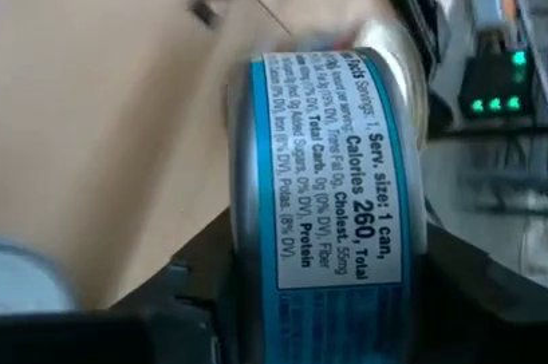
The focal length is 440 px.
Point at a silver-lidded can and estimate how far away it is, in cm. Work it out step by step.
Location: (327, 196)
Endpoints: (234, 225), (422, 213)
Size in pixels = sqrt((422 - 234)**2 + (225 - 213)**2) = 188 px
Physical size ~ 3.4 cm
Distance from the camera = focal length * physical size / size in pixels = 440 * 3.4 / 188 = 8.0 cm
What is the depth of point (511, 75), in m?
3.083
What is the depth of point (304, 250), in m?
0.076
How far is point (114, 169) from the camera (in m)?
0.243
